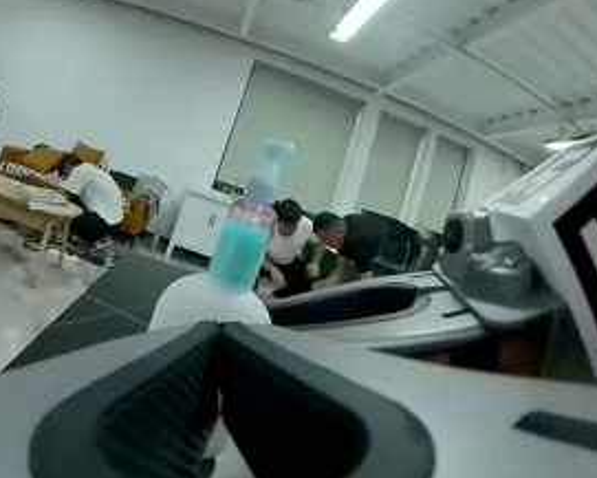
Prompt: Need to know if the spot at column 320, row 406 is further from the camera than the spot at column 428, row 89.
Response: No

Prompt: I want to know how far the spot at column 161, row 188 is from the spot at column 468, row 93.
Response: Approximately 3.72 metres

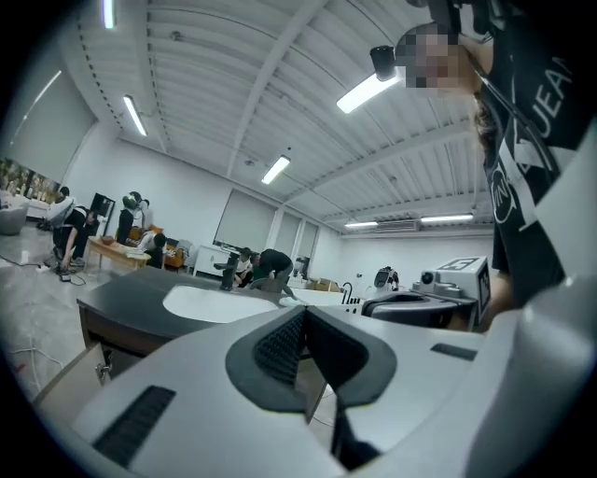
Prompt: Need to know if the spot at column 272, row 171 is further from the camera than the spot at column 367, row 224.
Response: No

Prompt: I want to know how far the spot at column 414, row 197 is from the spot at column 181, row 159.
Response: Approximately 5.84 metres

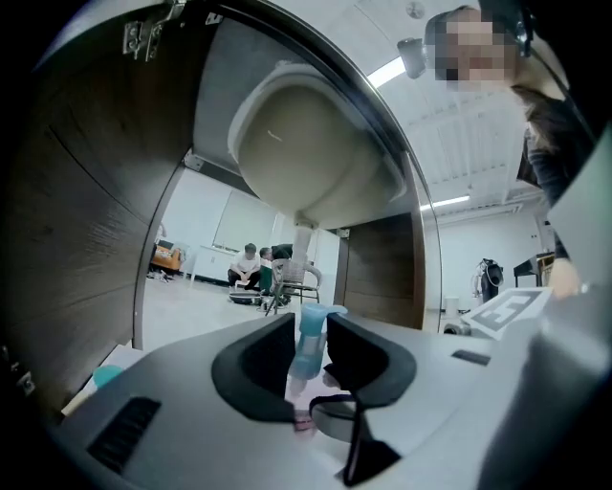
Prompt: Need to know if the spot at column 341, row 228 is further from the camera than the spot at column 225, row 262.
Response: No

Prompt: I want to know how far the spot at column 225, row 262 is from the spot at column 375, row 155.
Response: Approximately 3.34 metres

